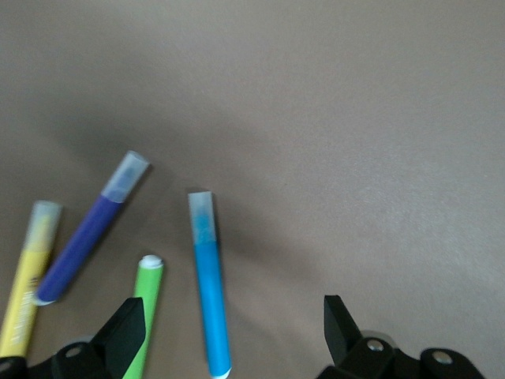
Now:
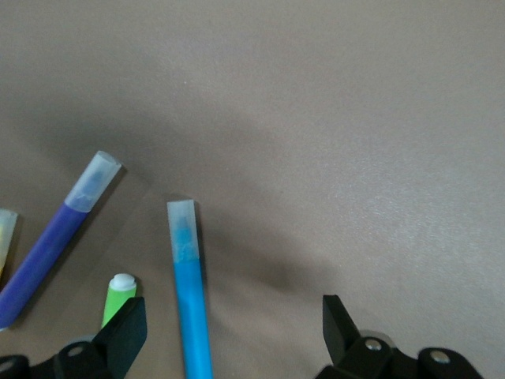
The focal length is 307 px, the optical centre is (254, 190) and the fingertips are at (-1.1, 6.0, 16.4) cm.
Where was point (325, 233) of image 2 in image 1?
[323, 219]
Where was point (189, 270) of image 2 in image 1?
[208, 251]
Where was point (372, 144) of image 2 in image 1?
[362, 143]
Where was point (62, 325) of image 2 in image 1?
[99, 300]
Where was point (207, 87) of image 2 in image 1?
[221, 95]
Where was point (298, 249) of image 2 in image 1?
[300, 233]
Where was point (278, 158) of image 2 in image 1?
[283, 155]
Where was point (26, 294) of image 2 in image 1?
[69, 273]
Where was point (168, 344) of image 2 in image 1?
[189, 318]
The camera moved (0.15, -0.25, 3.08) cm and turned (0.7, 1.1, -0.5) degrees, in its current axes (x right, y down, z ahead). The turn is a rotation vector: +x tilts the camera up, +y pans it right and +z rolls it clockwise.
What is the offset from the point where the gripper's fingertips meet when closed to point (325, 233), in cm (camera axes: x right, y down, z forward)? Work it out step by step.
Match in image 1: (323, 219)
Lens distortion: small
With the camera's turn undone = (323, 219) rotated by (-0.7, -1.1, 0.5) degrees = (317, 223)
Parallax in y = 223 - 233 = -10 px
Pixels from centre = 223 - 190 = 33 px
Depth = (focal length * move down - pixels from centre * move ahead) / parallax = (307 * (-0.25) - 33 * 3.08) / (-10) = (-76.75 - 101.64) / (-10) = -178.39 / (-10) = 17.8 cm
Right of the camera = (x - centre x) * depth / focal length = (325 - 254) * 17.8 / 307 = 4.1 cm
Down from the camera = (y - centre y) * depth / focal length = (233 - 190) * 17.8 / 307 = 2.5 cm
From the fingertips = (right, down, depth) - fingertips = (4.1, 2.5, 17.8) - (-1.1, 6.0, 16.4) = (5.2, -3.5, 1.4) cm
Between the fingers? no
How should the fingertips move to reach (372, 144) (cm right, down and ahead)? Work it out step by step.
Match in image 1: (362, 143)
Lens distortion: small
With the camera's turn undone = (362, 143) rotated by (-0.7, -1.1, 0.5) degrees = (356, 148)
Parallax in x = 356 - 372 = -16 px
Pixels from centre = 356 - 254 = 102 px
Depth = (focal length * move right - pixels from centre * move ahead) / parallax = (307 * 0.15 - 102 * 3.08) / (-16) = (46.05 - 314.16) / (-16) = -268.11 / (-16) = 16.8 cm
Right of the camera = (x - centre x) * depth / focal length = (372 - 254) * 16.8 / 307 = 6.5 cm
Down from the camera = (y - centre y) * depth / focal length = (144 - 190) * 16.8 / 307 = -2.5 cm
From the fingertips = (right, down, depth) - fingertips = (6.5, -2.5, 16.8) - (-1.1, 6.0, 16.4) = (7.6, -8.5, 0.4) cm
Between the fingers? no
